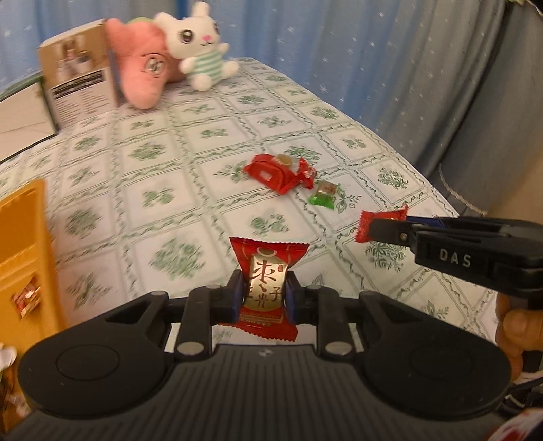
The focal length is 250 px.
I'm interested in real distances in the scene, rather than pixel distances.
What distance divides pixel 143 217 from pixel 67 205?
123mm

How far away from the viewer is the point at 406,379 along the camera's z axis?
1.71 inches

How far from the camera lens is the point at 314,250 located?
253 mm

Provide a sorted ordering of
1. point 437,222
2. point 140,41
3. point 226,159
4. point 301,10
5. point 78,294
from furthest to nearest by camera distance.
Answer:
1. point 301,10
2. point 140,41
3. point 226,159
4. point 78,294
5. point 437,222

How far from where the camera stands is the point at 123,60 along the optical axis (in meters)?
0.369

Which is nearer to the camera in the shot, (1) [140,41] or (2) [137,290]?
(2) [137,290]

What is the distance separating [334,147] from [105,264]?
0.346 meters

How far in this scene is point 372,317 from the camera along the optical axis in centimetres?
7.6

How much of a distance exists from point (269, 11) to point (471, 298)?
0.824 metres

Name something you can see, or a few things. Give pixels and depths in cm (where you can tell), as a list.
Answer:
- green-wrapped candy (324, 193): 28.8 cm
- wrapped snack (26, 295)
- brown box (79, 85): 33.2 cm
- small red candy (364, 224): 22.0 cm
- orange tray (23, 258)
- white bunny plush (200, 48): 39.0 cm

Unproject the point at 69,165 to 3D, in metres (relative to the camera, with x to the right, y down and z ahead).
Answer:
(-0.303, -0.077, 0.301)

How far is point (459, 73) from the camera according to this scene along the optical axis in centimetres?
70.6

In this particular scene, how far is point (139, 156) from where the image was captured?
1.037ft

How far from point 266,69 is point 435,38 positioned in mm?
748

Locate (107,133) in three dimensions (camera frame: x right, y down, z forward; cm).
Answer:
(-26.6, -13.7, 35.3)

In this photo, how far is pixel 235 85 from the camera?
0.483 m

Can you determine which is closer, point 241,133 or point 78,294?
point 78,294

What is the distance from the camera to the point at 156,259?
0.230 meters
